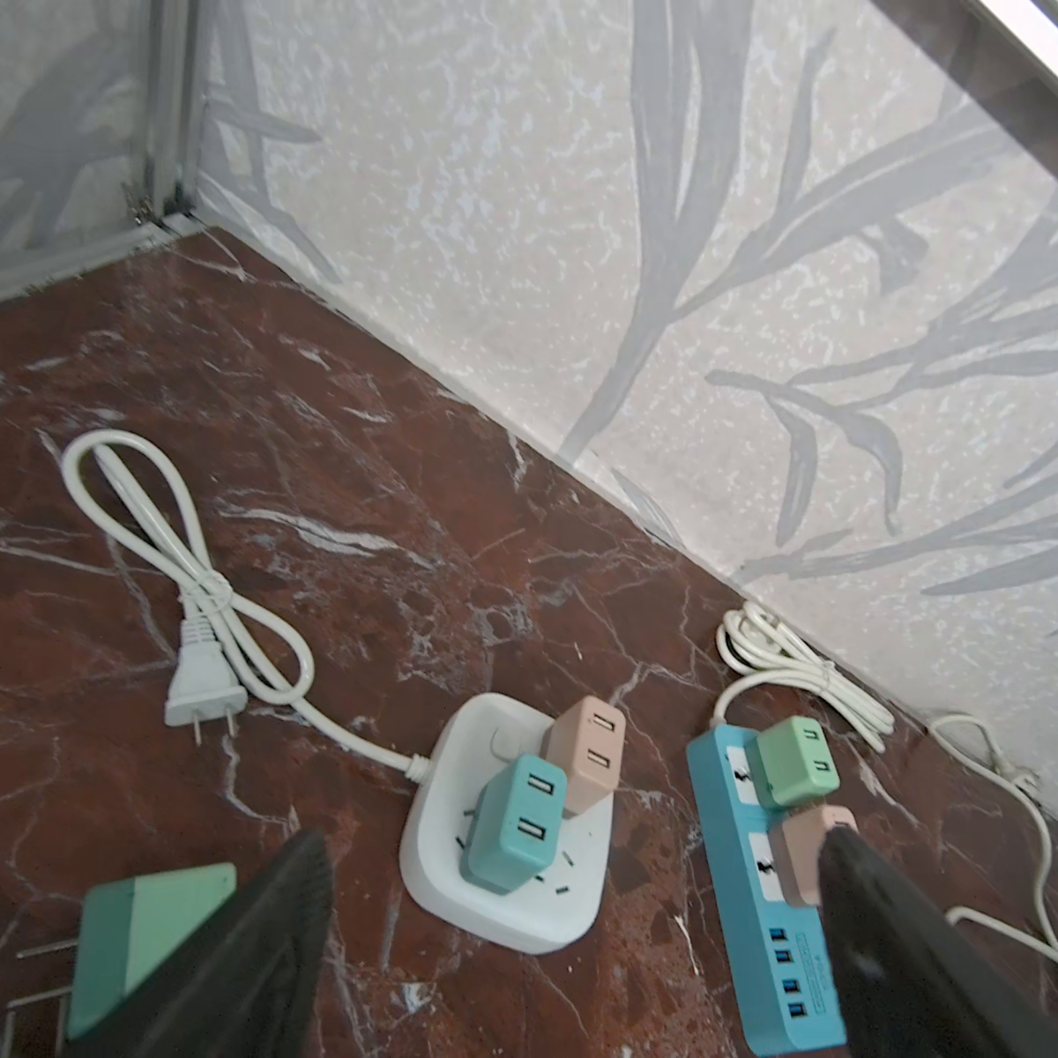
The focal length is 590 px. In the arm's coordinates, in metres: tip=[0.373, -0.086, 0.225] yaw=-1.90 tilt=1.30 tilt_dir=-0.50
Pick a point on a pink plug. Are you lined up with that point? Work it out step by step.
Pink plug: pixel (589, 751)
Going straight down, the gripper lands at: (275, 1044)
Error right in the picture ≈ 0.093 m
Error up in the picture ≈ 0.097 m
Picture right, in the arm's axes = (cos(yaw), sin(yaw)) = (cos(-1.90), sin(-1.90)) = (-0.323, -0.946)
Picture up, in the arm's axes = (-sin(yaw), cos(yaw)) = (0.946, -0.323)
Move = error right × picture right + error up × picture up = 0.093 × (-0.323, -0.946) + 0.097 × (0.946, -0.323) = (0.062, -0.119) m
Goal = tip + move = (0.373, -0.086) + (0.062, -0.119) = (0.435, -0.205) m
Distance to move = √(0.062² + (-0.119)²) = 0.134 m
Lined up (within 0.02 m)? 0.134 ≥ 0.02, so no
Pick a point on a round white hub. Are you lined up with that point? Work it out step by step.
Round white hub: pixel (457, 879)
Going straight down, the gripper lands at: (275, 1044)
Error right in the picture ≈ 0.053 m
Error up in the picture ≈ 0.053 m
Picture right, in the arm's axes = (cos(yaw), sin(yaw)) = (cos(-1.90), sin(-1.90)) = (-0.323, -0.946)
Picture up, in the arm's axes = (-sin(yaw), cos(yaw)) = (0.946, -0.323)
Move = error right × picture right + error up × picture up = 0.053 × (-0.323, -0.946) + 0.053 × (0.946, -0.323) = (0.033, -0.067) m
Goal = tip + move = (0.373, -0.086) + (0.033, -0.067) = (0.406, -0.153) m
Distance to move = √(0.033² + (-0.067)²) = 0.075 m
Lined up (within 0.02 m)? 0.075 ≥ 0.02, so no
